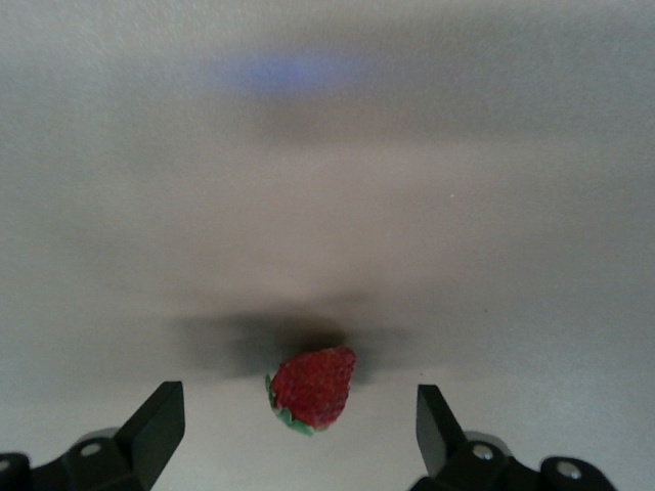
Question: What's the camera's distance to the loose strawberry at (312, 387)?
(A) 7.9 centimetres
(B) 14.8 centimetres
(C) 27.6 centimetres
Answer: B

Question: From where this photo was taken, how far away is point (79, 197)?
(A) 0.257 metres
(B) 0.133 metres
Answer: B

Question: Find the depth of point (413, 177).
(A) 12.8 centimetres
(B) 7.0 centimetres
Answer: A

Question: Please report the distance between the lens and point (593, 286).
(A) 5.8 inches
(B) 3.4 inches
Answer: A

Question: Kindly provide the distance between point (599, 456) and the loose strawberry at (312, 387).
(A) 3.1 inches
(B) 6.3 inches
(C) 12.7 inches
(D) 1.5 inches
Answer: B

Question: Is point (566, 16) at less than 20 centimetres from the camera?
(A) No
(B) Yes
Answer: B

